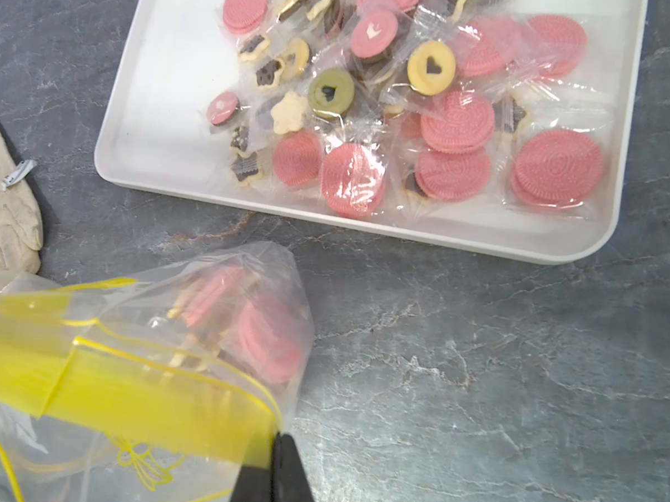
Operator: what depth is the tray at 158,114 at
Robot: Roughly 33.1 centimetres
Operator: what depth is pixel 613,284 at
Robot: Roughly 25.4 centimetres
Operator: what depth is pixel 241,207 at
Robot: Roughly 29.4 centimetres
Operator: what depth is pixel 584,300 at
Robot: Roughly 25.4 centimetres
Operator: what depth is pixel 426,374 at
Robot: Roughly 26.1 centimetres
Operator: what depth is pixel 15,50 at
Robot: Roughly 40.2 centimetres
